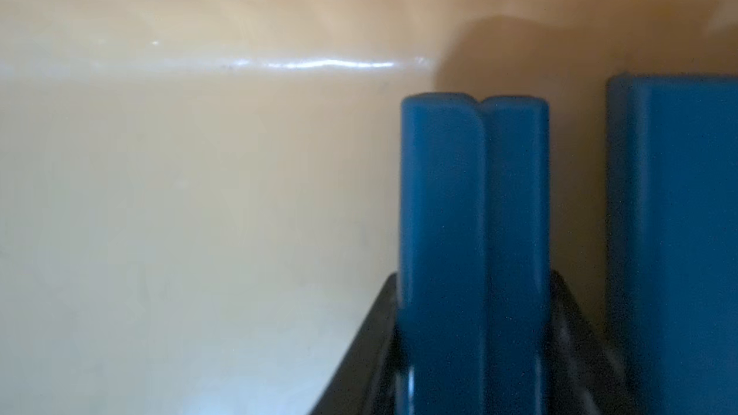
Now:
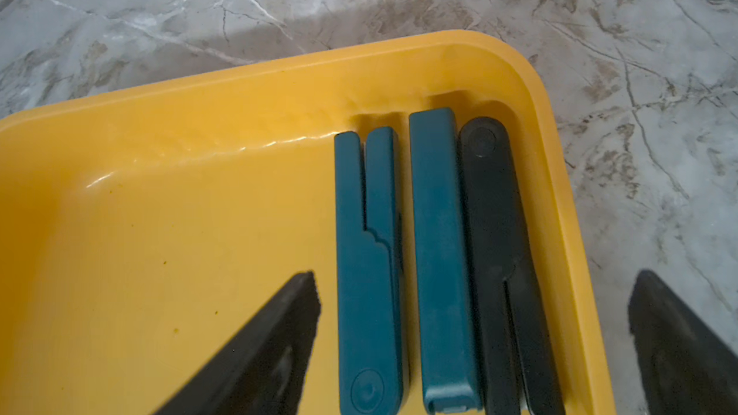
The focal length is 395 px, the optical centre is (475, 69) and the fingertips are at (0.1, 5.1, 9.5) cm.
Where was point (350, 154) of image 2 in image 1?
[454, 157]
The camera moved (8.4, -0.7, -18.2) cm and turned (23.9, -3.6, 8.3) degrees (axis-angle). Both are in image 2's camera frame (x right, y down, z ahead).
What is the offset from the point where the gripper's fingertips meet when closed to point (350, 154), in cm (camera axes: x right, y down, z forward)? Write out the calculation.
Match in image 1: (454, 157)
Lens distortion: small
With the camera's turn undone = (454, 157) rotated by (-23.9, 3.6, -8.3) degrees = (507, 361)
Parallax in y = 361 − 154 = 207 px
Pixels from centre = 361 − 69 = 292 px
Depth = (focal length × move down − pixels from centre × move ahead) ÷ parallax = (395 × (-0.7) − 292 × (-18.2)) ÷ 207 = (-276.5 − (-5314.4)) ÷ 207 = 5037.9 ÷ 207 = 24.3 cm
Right of the camera ≈ -7.7 cm
Down from the camera ≈ 4.9 cm
From the fingertips = (right, down, depth) − fingertips = (-7.7, 4.9, 24.3) − (0.1, 5.1, 9.5) = (-7.8, -0.2, 14.8) cm
Would the fingertips close on that exact spot? no
